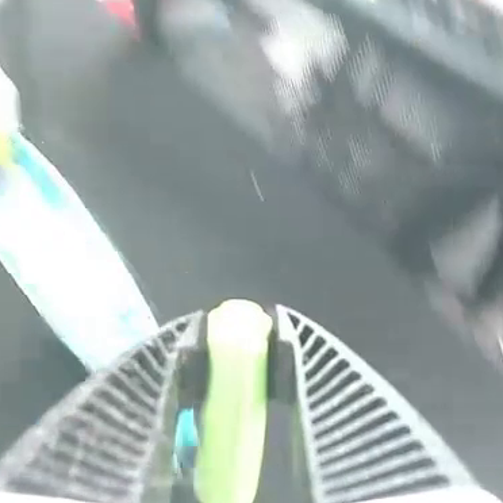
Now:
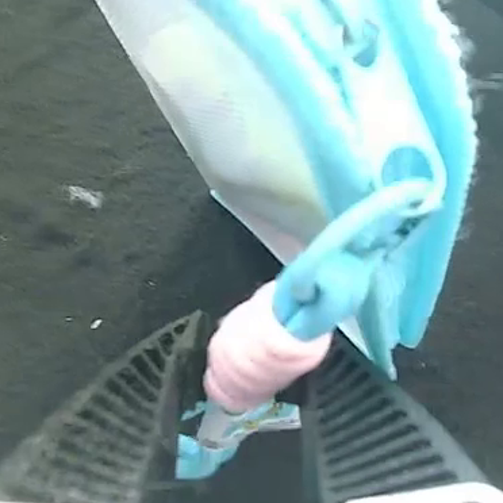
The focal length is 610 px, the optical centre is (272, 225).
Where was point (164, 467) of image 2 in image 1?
on the gripper
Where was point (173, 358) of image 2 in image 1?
on the gripper
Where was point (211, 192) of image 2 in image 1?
[58, 338]
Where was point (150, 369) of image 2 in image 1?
on the gripper
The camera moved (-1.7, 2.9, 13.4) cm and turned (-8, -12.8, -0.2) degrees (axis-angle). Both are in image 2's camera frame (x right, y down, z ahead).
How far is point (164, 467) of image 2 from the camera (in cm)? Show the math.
Same point in image 1: it moves with the camera, so can't triangulate
Estimated depth ≈ 9.6 cm
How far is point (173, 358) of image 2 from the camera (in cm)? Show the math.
Same point in image 1: it moves with the camera, so can't triangulate
Estimated depth ≈ 11.4 cm
